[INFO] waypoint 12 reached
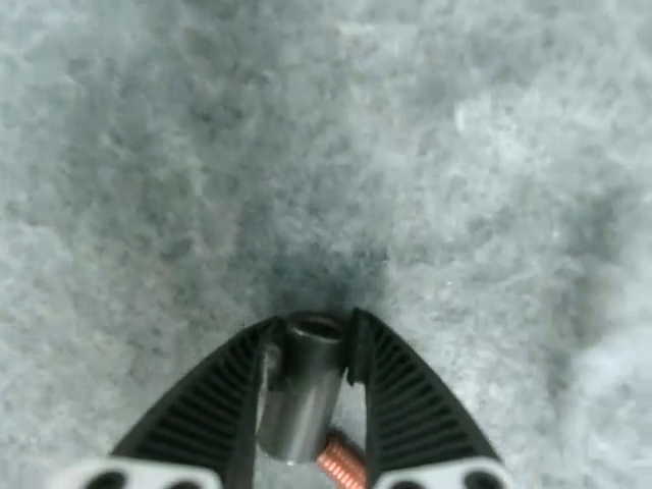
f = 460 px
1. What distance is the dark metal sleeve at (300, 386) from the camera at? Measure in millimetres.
118 mm
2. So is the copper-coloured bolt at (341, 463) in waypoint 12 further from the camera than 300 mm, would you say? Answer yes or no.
no
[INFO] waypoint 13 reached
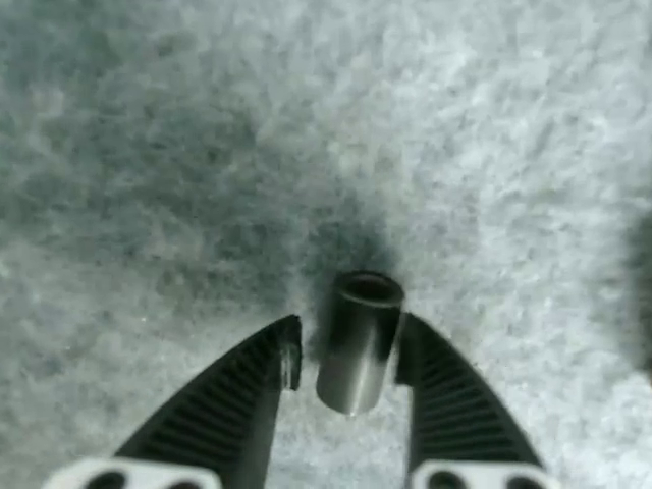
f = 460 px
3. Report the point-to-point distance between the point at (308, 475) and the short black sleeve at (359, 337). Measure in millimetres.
69 mm
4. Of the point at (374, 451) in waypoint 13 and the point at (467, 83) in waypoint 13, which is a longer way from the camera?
the point at (374, 451) in waypoint 13
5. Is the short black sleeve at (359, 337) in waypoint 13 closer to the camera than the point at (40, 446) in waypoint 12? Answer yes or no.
yes
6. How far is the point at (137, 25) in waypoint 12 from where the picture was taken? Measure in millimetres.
127 mm
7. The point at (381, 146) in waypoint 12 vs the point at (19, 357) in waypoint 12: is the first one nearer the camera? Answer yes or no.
yes
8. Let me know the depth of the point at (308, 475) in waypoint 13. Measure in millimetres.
151 mm
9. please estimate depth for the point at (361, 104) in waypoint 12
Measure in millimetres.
123 mm
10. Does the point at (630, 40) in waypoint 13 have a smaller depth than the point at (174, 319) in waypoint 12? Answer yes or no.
yes
